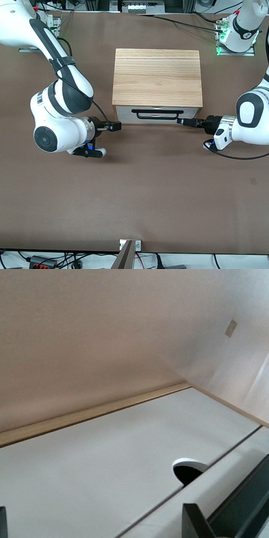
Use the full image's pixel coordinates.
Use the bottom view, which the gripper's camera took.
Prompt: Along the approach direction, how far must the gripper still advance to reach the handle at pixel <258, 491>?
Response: 5.2cm

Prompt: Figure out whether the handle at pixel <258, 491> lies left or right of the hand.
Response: right

